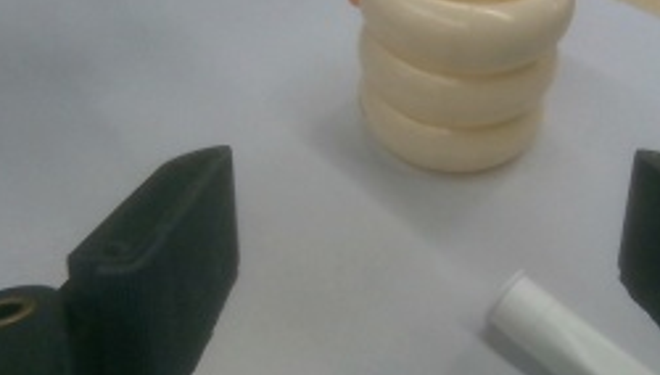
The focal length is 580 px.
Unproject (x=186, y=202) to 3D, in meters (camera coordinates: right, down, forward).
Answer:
(-0.019, 0.002, 0.080)

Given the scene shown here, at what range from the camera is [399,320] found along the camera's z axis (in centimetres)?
25.2

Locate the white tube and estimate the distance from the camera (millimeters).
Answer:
(600, 365), 210 millimeters

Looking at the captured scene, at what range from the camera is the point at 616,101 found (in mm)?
344

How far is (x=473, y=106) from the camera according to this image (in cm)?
26.7

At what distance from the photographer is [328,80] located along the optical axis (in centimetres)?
36.5

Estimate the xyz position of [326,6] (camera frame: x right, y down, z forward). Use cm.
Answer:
(-0.2, -13.7, 42.5)

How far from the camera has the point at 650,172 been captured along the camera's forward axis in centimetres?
8.8

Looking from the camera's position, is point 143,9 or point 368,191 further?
point 143,9

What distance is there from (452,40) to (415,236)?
97 millimetres

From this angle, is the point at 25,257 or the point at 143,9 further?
the point at 143,9

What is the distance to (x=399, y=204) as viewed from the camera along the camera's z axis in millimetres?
295

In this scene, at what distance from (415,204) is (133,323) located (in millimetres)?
235

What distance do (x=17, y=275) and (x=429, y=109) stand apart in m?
0.20

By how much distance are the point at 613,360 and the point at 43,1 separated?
17.38 inches

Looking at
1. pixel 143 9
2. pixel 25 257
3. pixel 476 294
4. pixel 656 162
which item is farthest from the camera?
pixel 143 9

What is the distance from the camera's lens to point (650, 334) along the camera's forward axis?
24.1 centimetres

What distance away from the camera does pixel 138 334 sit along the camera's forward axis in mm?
70
